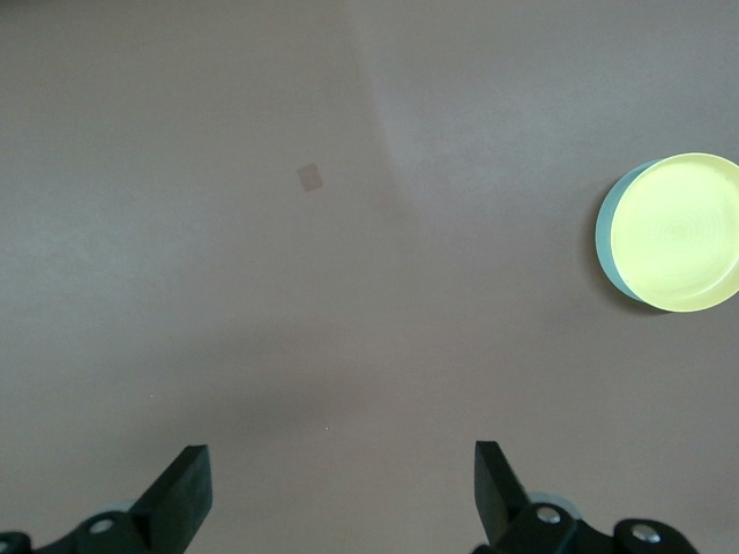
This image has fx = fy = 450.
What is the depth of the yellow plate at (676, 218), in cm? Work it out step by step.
Actual span ≈ 18.6 cm
Opposite edges: (674, 156), (674, 311)
Apparent span = 311 - 156 = 155 px
Depth = focal length · actual span / apparent span = 450 · 18.6 / 155 = 54.0 cm
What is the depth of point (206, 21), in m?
0.523
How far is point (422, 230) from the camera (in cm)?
55.0
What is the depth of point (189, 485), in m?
0.133
